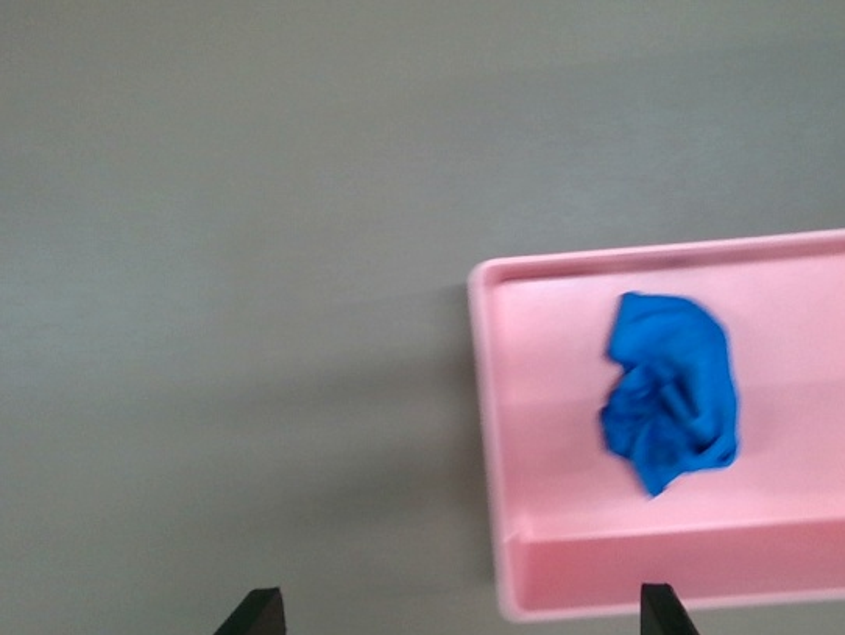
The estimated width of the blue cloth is 91 millimetres.
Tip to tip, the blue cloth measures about 144 millimetres.
